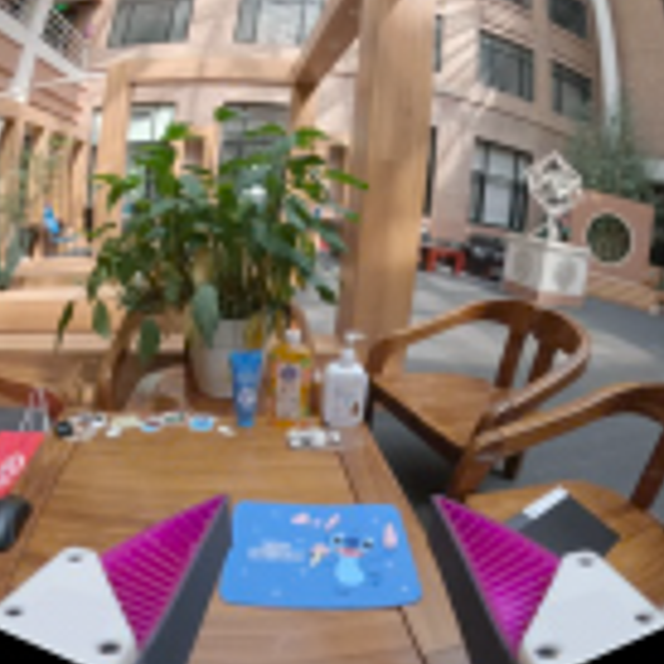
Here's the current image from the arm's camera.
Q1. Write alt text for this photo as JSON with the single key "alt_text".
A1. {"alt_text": "A gripper's two jaws above a blue mat with a cartoon character, with bottles and a leafy potted plant behind it."}

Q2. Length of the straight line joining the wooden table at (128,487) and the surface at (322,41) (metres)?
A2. 3.62 m

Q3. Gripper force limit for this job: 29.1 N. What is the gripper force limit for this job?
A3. 29.1 N

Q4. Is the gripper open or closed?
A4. It is open

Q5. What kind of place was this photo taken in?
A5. It was taken in a paved courtyard or atrium with building walls and windows around it.

